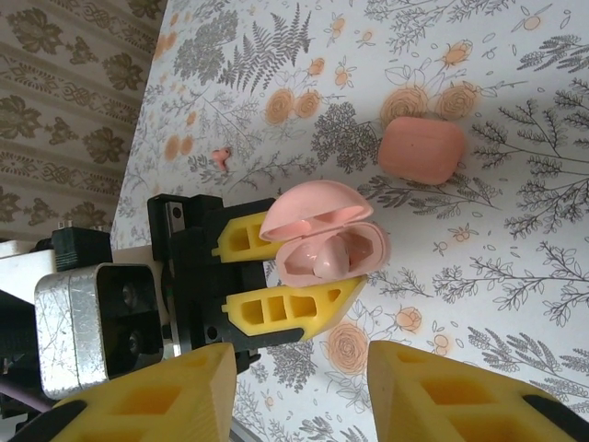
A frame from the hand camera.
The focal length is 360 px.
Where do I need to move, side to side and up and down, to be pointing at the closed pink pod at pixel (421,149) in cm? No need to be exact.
9 right and 1 up
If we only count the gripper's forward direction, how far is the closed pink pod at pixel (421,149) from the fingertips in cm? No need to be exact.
18
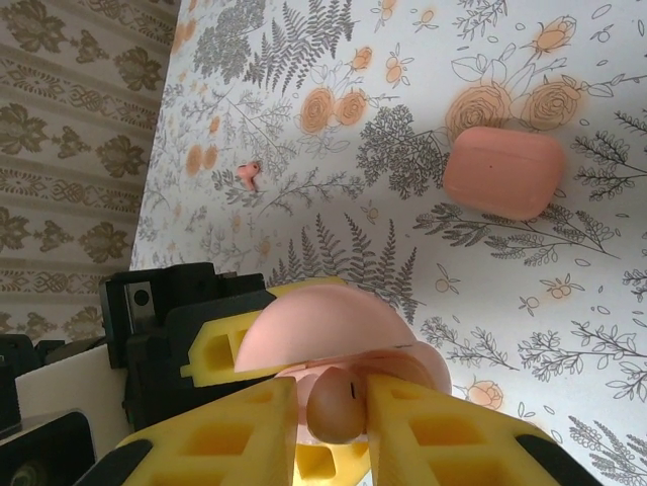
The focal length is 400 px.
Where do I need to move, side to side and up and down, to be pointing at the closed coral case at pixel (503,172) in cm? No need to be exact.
9 right and 2 up
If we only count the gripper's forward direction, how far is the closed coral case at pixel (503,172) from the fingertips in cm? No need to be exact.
13
